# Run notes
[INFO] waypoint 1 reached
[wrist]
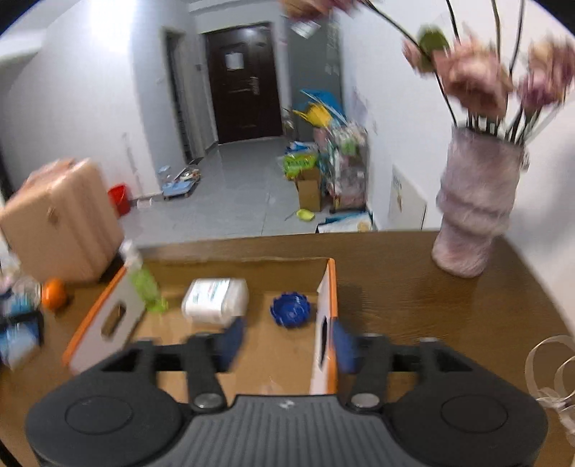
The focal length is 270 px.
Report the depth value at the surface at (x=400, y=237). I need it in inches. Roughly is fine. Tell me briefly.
20 inches.
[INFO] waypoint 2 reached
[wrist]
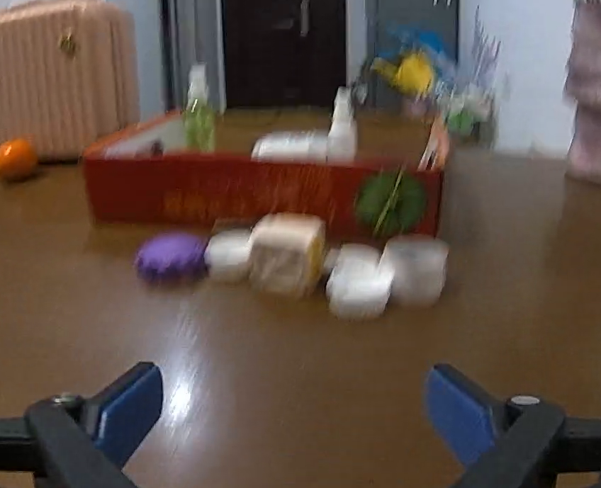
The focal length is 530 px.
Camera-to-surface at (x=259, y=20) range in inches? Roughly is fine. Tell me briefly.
Roughly 184 inches from the viewpoint.
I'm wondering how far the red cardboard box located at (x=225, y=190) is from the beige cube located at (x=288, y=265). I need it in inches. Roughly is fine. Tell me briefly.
Estimated: 5 inches.
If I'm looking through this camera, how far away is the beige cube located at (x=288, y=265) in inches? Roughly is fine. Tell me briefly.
Somewhere near 14 inches.
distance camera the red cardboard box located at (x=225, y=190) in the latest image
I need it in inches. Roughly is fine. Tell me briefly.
Roughly 17 inches.
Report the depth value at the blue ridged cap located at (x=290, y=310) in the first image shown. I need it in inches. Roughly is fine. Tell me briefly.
Approximately 14 inches.
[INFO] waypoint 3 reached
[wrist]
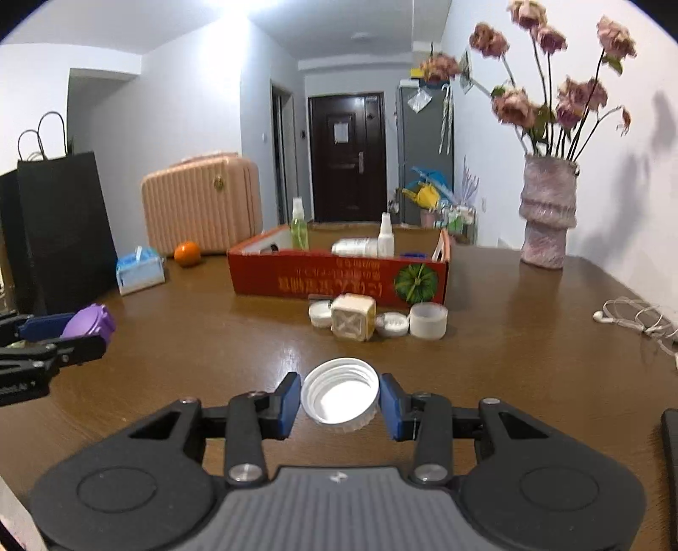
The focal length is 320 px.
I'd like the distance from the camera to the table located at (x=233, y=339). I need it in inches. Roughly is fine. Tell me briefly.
Maybe 15 inches.
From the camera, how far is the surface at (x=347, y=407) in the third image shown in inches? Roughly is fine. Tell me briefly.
I'd estimate 6 inches.
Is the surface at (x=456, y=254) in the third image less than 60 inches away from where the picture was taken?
yes
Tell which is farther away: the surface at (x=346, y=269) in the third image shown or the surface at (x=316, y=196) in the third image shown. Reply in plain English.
The surface at (x=316, y=196) in the third image shown, by depth.
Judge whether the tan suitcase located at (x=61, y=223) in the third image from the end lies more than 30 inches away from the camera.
no
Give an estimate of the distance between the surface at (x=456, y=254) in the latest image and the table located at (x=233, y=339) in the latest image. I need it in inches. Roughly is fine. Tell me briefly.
That's roughly 20 inches.
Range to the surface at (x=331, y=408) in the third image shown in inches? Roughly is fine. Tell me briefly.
Somewhere near 6 inches.
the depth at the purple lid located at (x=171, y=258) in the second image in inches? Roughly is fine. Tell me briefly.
Its depth is about 15 inches.
